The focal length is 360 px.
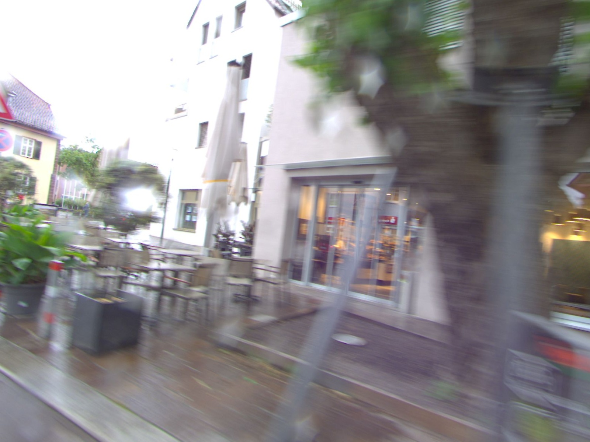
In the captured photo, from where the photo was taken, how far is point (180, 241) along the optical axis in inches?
820

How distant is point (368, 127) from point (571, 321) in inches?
207

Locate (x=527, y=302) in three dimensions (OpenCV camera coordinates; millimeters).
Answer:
(1202, 405, 1807)

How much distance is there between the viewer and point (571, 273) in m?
13.5

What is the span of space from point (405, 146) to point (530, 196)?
76 cm

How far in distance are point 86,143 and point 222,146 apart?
45908 millimetres

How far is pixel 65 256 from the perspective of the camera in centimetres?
493

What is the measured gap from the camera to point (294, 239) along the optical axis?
33.0 ft

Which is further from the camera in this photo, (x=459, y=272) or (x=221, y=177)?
(x=221, y=177)

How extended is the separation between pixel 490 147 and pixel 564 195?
1.94 feet

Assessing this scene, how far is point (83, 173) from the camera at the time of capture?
4278cm

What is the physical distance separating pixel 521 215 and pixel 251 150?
52.1 ft

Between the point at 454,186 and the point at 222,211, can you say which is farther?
the point at 222,211

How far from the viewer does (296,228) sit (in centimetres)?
1006

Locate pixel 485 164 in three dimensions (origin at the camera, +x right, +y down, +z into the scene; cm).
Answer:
(126, -36, 236)

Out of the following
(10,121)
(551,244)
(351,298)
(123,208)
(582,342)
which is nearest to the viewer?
(551,244)

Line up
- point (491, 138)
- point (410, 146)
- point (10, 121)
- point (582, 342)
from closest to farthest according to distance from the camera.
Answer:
point (410, 146) → point (491, 138) → point (582, 342) → point (10, 121)

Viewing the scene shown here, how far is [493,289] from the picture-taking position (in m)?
2.62

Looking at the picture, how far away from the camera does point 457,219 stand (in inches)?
95.1

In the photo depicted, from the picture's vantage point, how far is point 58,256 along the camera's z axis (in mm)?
4578

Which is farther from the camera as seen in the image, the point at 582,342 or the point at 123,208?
the point at 582,342

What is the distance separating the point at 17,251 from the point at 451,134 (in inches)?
197

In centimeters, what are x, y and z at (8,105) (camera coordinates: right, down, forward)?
(-415, -161, 556)
